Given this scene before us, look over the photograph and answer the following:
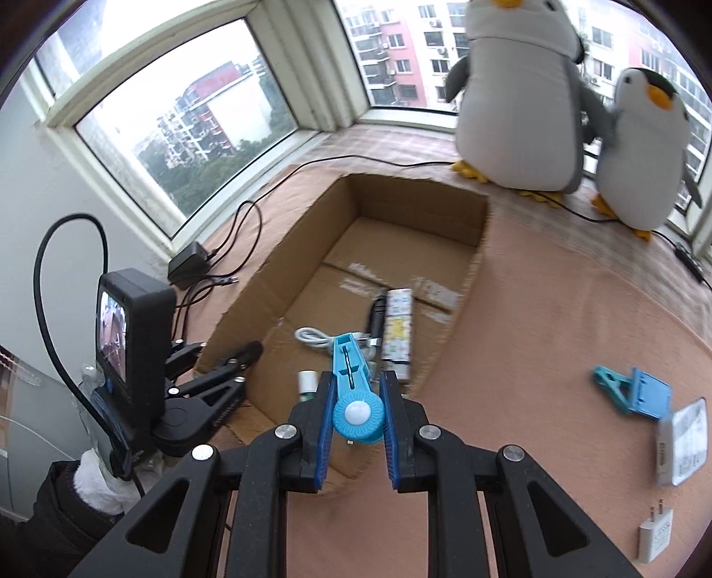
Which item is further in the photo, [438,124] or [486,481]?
[438,124]

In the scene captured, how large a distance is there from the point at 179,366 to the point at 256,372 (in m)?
0.080

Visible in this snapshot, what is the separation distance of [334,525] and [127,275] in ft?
0.788

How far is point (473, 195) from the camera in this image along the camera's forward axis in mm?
215

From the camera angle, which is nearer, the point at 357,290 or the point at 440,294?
the point at 440,294

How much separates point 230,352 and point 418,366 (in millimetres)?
171

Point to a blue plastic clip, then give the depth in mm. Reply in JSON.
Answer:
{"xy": [351, 383], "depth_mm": 111}

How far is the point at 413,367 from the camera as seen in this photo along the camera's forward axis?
0.220 meters

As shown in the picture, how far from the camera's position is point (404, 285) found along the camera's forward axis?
26.0cm

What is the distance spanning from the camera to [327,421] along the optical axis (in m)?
0.087

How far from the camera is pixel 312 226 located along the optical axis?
0.905 ft

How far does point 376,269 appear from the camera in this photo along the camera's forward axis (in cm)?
27.8

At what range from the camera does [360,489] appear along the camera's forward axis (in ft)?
0.610

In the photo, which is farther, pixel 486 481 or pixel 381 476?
pixel 381 476

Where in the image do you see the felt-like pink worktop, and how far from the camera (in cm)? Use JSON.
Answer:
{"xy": [556, 319], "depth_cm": 20.3}

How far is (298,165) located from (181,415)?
46.1 cm

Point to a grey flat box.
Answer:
(683, 440)

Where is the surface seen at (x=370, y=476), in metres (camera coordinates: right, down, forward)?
(0.011, 0.134, 0.189)

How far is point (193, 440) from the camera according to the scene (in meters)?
0.133

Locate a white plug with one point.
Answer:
(654, 539)

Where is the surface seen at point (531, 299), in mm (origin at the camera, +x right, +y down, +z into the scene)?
(163, -8, 220)
